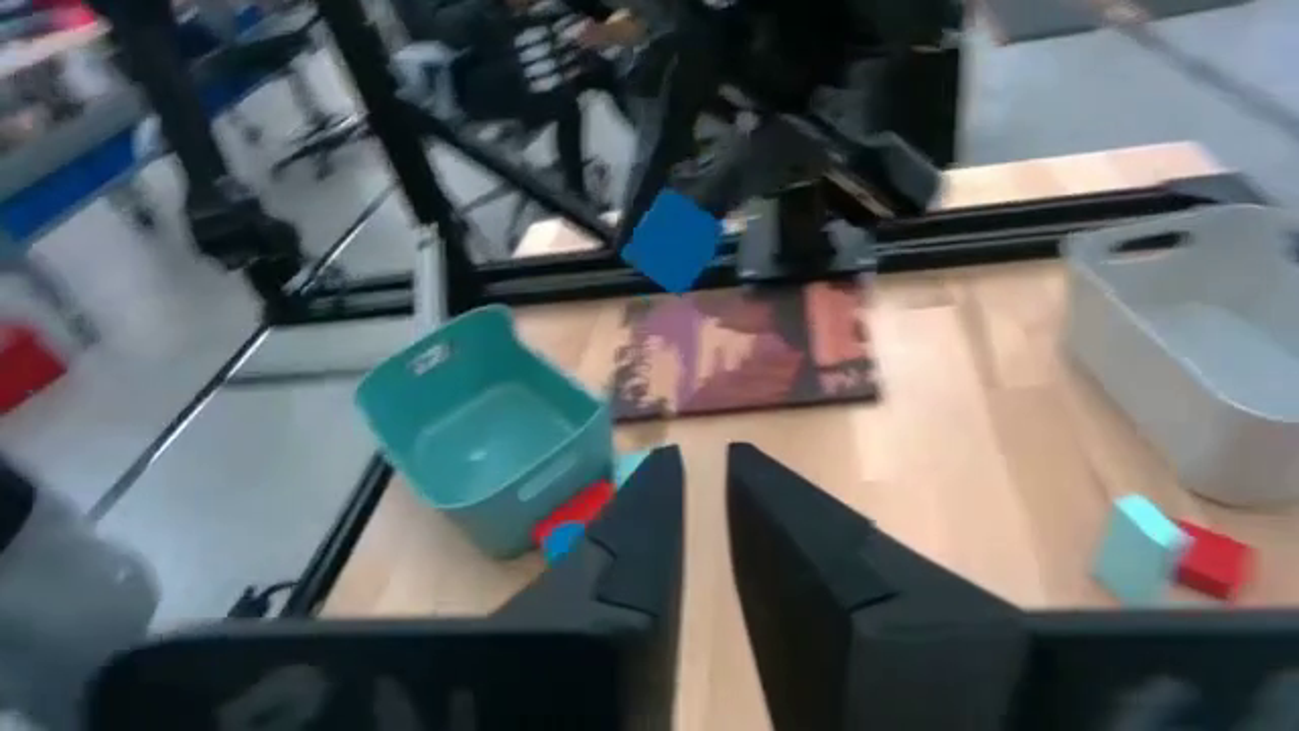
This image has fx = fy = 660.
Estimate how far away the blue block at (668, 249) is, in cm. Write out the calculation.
True span ≈ 3.0 cm
Edge pixels: (650, 276), (698, 208)
Span in the image = sqrt((698 - 650)^2 + (276 - 208)^2) = 83 px
Depth = focal length * true span / span in the image = 660 * 3.0 / 83 = 23.9 cm
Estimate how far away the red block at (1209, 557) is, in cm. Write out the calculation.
True span ≈ 3.3 cm
Edge pixels: (1197, 590), (1218, 535)
Span in the image = sqrt((1218 - 1197)^2 + (590 - 535)^2) = 59 px
Depth = focal length * true span / span in the image = 660 * 3.3 / 59 = 36.9 cm
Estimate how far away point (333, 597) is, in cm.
46.7
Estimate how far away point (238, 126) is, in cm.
381.7
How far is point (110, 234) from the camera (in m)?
3.390
